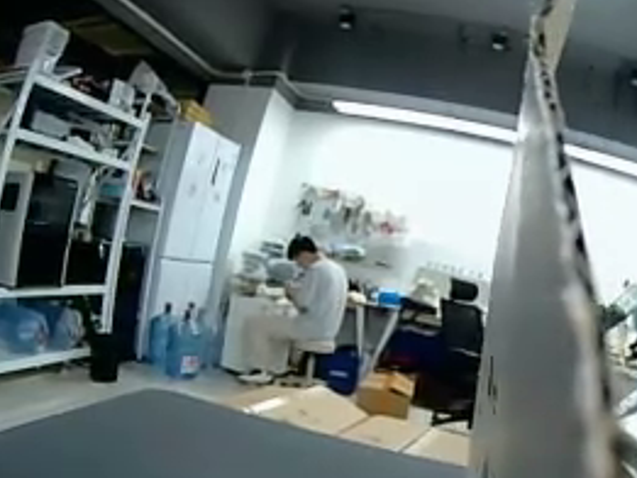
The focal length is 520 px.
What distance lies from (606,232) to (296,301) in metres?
3.00

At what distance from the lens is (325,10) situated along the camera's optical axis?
4870 millimetres

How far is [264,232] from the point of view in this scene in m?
5.43

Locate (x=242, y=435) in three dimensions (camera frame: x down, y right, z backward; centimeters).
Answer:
(24.8, -11.1, -64.7)

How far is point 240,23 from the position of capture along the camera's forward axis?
4719 millimetres

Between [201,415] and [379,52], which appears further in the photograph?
[379,52]

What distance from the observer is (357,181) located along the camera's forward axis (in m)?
5.30

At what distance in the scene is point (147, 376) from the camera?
11.941ft

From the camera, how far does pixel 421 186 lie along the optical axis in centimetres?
506.4

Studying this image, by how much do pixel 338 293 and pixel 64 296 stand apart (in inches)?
84.64

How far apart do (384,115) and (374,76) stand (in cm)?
48.9

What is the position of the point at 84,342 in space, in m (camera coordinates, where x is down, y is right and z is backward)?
(0.606, -1.731, -3.415)

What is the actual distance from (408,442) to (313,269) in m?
2.72

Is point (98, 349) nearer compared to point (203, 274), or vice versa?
point (98, 349)

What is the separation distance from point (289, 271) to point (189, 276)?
2.968ft

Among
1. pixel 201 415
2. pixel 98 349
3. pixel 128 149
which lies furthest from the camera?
pixel 128 149

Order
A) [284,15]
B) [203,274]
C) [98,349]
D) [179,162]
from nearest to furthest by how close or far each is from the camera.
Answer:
[98,349], [179,162], [203,274], [284,15]

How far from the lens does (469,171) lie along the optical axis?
491.5cm

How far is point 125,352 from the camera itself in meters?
3.88

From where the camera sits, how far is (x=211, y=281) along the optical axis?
4.79 metres

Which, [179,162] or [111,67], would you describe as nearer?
[179,162]

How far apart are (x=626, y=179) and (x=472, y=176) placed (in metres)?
1.55

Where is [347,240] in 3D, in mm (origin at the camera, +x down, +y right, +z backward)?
(14, 293, -5205)
